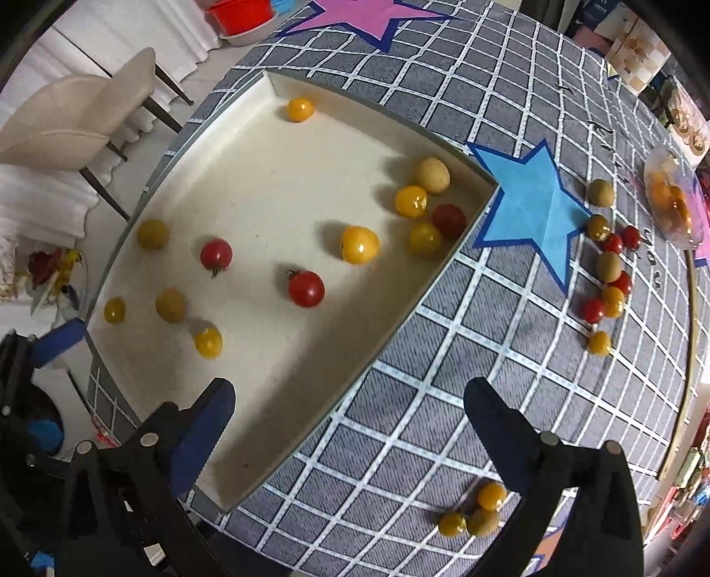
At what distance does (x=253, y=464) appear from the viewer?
0.170 m

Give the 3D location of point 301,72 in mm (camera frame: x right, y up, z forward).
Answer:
(-46, 221, 190)

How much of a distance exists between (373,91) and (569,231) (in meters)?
0.199

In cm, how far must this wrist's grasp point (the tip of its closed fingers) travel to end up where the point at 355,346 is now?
4.0

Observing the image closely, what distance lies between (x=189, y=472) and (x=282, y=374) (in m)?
0.112

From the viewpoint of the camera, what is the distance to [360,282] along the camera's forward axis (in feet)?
0.560

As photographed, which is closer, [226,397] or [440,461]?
[226,397]

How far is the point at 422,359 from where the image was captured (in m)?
0.166

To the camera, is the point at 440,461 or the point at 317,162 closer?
the point at 440,461

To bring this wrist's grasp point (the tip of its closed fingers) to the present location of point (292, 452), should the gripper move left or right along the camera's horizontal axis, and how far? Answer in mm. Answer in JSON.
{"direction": "left", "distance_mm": 33}

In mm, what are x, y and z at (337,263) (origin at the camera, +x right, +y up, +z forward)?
(-7, 25, 173)

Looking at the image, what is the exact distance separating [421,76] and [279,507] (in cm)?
38.7

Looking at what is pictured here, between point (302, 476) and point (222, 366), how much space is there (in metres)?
0.099

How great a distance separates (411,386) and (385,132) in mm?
174

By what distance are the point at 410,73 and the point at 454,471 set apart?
1.081 ft

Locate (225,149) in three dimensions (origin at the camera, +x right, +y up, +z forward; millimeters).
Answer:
(-106, 132, 191)

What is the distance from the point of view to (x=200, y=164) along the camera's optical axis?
18.8 cm

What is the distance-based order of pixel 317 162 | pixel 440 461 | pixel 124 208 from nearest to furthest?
pixel 440 461
pixel 317 162
pixel 124 208

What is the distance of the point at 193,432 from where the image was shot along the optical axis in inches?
2.65

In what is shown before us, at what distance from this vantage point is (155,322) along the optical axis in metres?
0.185

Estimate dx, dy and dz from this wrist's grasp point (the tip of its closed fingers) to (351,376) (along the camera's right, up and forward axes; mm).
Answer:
(1, -8, 34)

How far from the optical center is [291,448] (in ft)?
0.480

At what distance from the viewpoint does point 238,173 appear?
187 mm

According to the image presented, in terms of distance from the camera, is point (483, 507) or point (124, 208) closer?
point (483, 507)

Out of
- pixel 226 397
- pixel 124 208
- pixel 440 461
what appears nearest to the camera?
pixel 226 397

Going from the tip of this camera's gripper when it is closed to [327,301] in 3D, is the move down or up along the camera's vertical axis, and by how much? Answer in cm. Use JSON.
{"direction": "up", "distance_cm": 3.7}

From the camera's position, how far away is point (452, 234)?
153 millimetres
